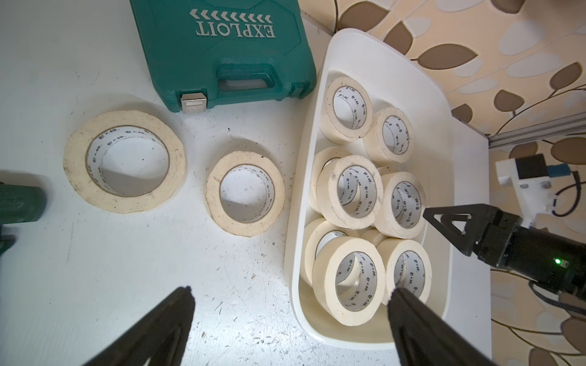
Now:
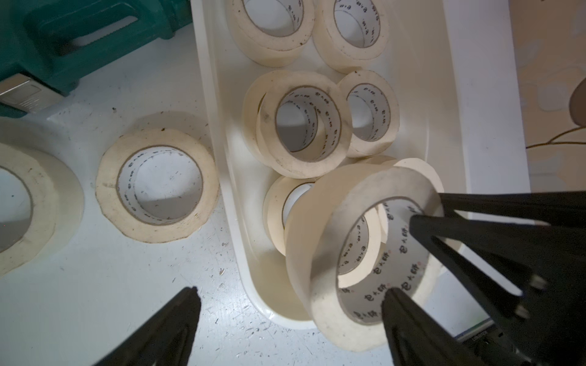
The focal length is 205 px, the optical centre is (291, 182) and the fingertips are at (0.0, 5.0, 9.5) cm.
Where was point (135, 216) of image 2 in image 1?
[223, 207]
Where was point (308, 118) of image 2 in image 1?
[348, 185]
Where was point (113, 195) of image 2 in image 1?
[216, 187]
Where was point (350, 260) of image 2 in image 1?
[357, 303]
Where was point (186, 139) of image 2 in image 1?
[274, 168]
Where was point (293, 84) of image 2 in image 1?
[354, 162]
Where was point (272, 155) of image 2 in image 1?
[330, 202]
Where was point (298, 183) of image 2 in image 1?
[333, 228]
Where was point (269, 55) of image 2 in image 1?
[338, 136]
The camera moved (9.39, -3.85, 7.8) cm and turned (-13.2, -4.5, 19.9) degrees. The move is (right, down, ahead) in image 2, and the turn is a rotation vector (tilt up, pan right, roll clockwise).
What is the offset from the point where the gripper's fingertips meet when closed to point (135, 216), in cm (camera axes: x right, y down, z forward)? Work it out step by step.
Same point in image 1: (223, 207)
Lens distortion: small
Corrected for the turn = (223, 207) rotated by (13.2, 4.5, -19.9) degrees = (245, 179)
Parallax in x = 245 − 135 = 110 px
Pixels from centre = 245 − 291 = -46 px
Depth = (focal length × move right − pixels from centre × move ahead) / parallax = (205 × 9.39 − (-46) × 7.8) / 110 = (1924.95 − (-358.8)) / 110 = 2283.75 / 110 = 20.8 cm
Right of the camera ≈ -15.9 cm
Down from the camera ≈ 3.2 cm
From the fingertips = (right, down, depth) − fingertips = (-15.9, 3.2, 20.8) − (0.0, 5.0, 9.5) = (-15.9, -1.8, 11.3) cm
Between the fingers? no
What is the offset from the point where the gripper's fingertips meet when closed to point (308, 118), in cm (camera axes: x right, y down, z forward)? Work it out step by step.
Same point in image 1: (348, 185)
Lens distortion: small
Corrected for the turn = (348, 185) rotated by (13.2, 4.5, -19.9) degrees = (357, 113)
Parallax in x = 357 − 308 = 49 px
Pixels from centre = 357 − 291 = 66 px
Depth = (focal length × move right − pixels from centre × move ahead) / parallax = (205 × 9.39 − 66 × 7.8) / 49 = (1924.95 − 514.8) / 49 = 1410.15 / 49 = 28.8 cm
Right of the camera ≈ 2.3 cm
Down from the camera ≈ -8.4 cm
From the fingertips = (right, down, depth) − fingertips = (2.3, -8.4, 28.8) − (0.0, 5.0, 9.5) = (2.3, -13.4, 19.3) cm
Between the fingers? no
